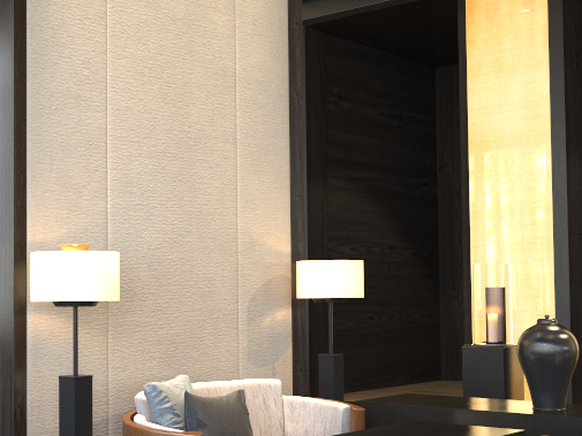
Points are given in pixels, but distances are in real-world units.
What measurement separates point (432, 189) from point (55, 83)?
934 centimetres

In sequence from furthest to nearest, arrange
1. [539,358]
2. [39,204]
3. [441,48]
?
1. [441,48]
2. [539,358]
3. [39,204]

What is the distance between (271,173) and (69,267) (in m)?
1.99

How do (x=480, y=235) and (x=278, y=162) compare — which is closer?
(x=278, y=162)

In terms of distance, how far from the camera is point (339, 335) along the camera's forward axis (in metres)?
11.7

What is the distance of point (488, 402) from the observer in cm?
576

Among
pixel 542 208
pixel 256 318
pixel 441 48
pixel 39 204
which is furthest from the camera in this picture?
pixel 441 48

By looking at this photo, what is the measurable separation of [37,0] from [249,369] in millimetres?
2291

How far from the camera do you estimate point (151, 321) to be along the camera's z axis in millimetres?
5039

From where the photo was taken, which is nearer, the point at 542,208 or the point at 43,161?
the point at 43,161

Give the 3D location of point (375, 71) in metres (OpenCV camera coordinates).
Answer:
(1.01, -1.77, 12.56)

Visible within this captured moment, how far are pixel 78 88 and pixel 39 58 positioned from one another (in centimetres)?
25

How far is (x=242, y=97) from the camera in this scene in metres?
5.70

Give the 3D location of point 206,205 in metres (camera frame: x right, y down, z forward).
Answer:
(-0.45, -0.07, 5.42)

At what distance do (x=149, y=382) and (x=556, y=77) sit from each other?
19.5 ft

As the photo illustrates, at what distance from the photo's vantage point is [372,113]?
12.5 metres

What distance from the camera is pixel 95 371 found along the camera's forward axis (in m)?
4.73

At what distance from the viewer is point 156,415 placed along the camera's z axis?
4526mm

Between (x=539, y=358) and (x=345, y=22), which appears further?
(x=345, y=22)

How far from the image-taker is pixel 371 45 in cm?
1242

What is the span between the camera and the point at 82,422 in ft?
13.8

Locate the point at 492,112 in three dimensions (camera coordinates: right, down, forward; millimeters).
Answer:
(1920, -1010, 9954)

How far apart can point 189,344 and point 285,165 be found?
131 cm
